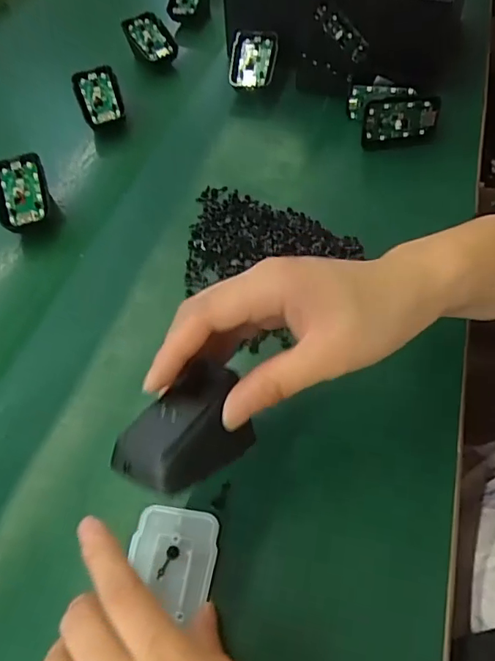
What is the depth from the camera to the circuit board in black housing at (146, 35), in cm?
58.9
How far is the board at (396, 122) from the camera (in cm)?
47.0
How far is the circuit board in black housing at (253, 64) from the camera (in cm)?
53.1
